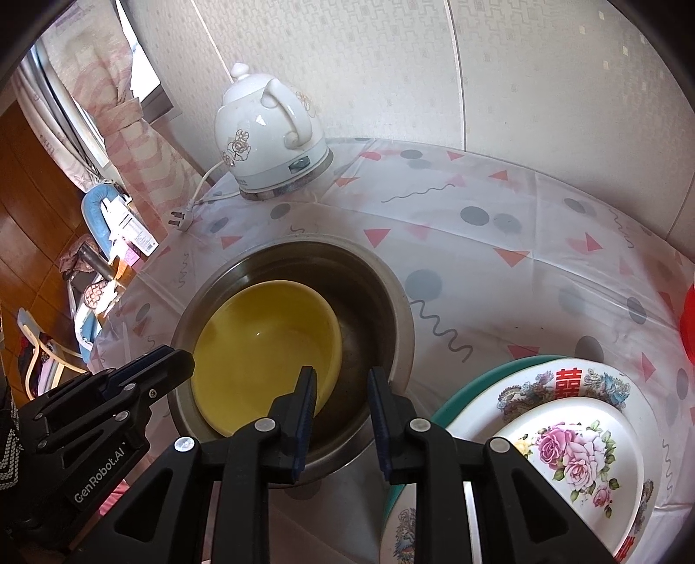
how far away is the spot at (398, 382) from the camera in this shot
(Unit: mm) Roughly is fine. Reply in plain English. The spot at (398, 382) appears at a camera distance of 127mm.
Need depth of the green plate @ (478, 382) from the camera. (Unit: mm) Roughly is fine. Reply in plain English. From the lens, the green plate @ (478, 382) is about 149mm away.
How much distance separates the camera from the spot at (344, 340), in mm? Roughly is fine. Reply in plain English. The depth of the spot at (344, 340) is 192mm.
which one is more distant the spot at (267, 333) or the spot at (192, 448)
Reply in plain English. Depth comparison of the spot at (267, 333) and the spot at (192, 448): the farther is the spot at (267, 333).
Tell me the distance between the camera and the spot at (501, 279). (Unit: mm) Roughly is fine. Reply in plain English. In camera coordinates, the spot at (501, 279) has a depth of 194mm.
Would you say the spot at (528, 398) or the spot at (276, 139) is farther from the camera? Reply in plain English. Of the spot at (528, 398) and the spot at (276, 139), the one with the larger depth is the spot at (276, 139).
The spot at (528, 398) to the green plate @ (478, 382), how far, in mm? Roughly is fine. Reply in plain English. The segment joining the spot at (528, 398) and the green plate @ (478, 382) has a length of 37mm.
